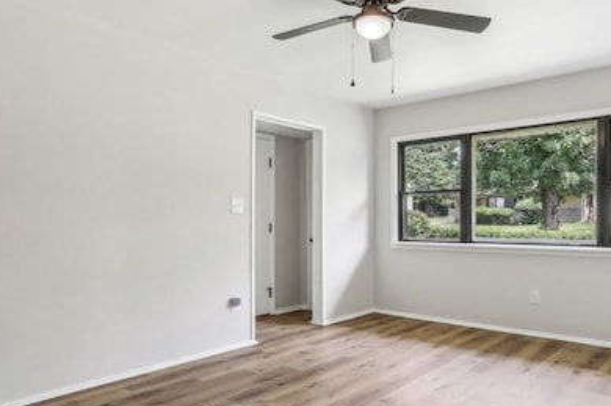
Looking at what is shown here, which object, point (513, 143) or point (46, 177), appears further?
point (513, 143)

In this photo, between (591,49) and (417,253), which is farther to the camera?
(417,253)

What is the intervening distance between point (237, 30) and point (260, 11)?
36 centimetres

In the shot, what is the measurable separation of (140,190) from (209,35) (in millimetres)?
1250

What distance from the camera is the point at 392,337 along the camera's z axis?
4515 mm

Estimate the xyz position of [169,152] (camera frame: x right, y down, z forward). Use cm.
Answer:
(-105, -38, 369)

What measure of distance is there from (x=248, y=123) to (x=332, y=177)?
1355 mm

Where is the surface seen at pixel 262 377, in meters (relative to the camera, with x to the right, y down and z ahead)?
(-0.32, 1.28, 3.38)

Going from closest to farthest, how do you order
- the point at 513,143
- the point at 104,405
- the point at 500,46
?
the point at 104,405 < the point at 500,46 < the point at 513,143

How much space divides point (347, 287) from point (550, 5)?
3.40 meters

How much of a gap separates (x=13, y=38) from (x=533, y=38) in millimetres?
3529

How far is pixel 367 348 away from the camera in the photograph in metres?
4.15

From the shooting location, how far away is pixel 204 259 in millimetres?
3907

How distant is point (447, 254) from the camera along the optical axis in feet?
17.1

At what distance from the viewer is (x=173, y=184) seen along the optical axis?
146 inches

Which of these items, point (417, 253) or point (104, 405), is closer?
point (104, 405)

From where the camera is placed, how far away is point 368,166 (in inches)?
229

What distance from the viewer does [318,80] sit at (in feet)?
15.3

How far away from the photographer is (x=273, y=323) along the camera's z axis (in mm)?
5181

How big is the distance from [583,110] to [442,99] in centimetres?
141

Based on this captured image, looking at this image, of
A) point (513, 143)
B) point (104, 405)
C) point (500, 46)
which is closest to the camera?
point (104, 405)

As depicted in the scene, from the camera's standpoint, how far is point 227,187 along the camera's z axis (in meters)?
4.10

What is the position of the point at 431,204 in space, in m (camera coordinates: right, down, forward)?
(1.45, 0.03, 5.47)
